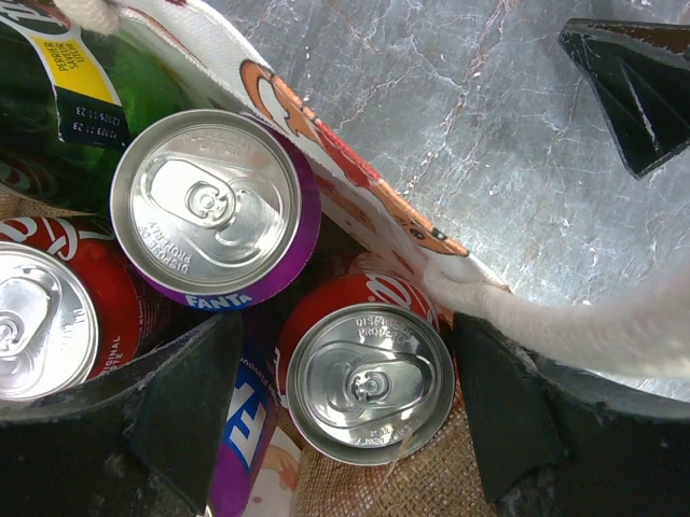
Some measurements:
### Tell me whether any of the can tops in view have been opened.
No, all the can tops in view are still sealed.

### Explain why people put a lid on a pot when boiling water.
A lid traps heat and steam, so the water boils faster.

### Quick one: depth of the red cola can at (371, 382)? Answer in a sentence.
In this image, the depth of the red cola can at (371, 382) is roughly 133 millimeters.

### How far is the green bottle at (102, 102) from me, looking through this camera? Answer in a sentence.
In camera coordinates, the green bottle at (102, 102) has a depth of 120 millimeters.

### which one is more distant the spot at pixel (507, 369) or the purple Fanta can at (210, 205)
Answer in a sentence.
Comparing the purple Fanta can at (210, 205) and the spot at pixel (507, 369), the more distant object is the purple Fanta can at (210, 205).

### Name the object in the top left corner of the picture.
A green bottle

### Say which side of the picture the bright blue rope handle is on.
Right side, but it's white

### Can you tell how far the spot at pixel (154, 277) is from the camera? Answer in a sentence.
The image puts the spot at pixel (154, 277) at a depth of 120 millimeters.

